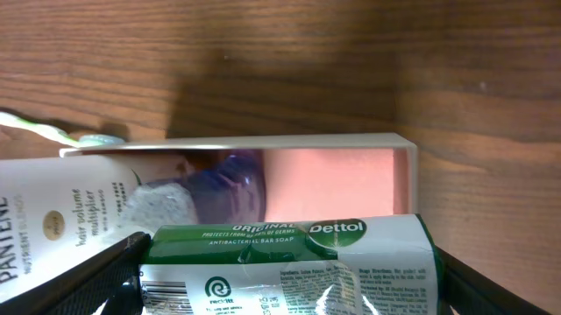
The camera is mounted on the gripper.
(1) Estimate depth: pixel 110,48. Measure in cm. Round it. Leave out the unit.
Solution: 26
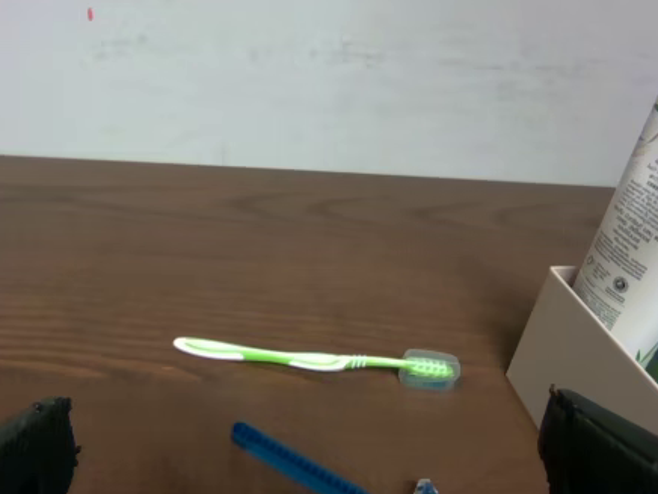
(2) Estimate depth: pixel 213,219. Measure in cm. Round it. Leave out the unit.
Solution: 49
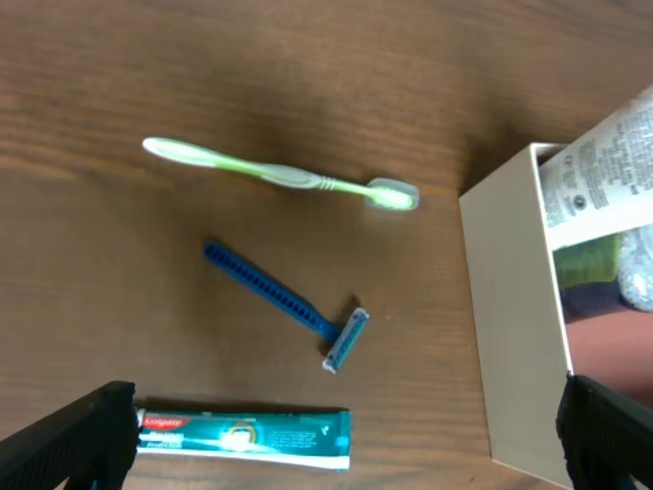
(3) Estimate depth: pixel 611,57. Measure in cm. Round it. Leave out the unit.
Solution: 41
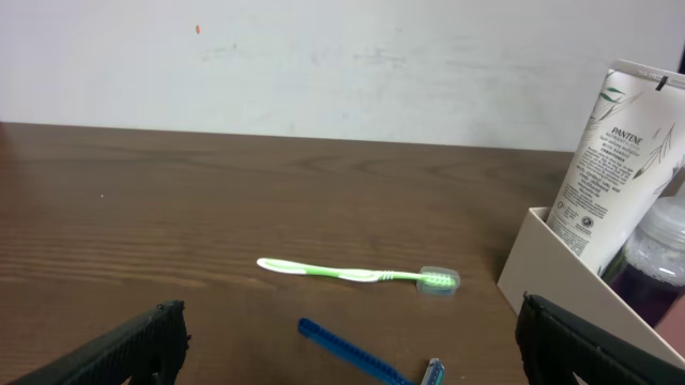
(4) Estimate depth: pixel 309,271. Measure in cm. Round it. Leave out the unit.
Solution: 34
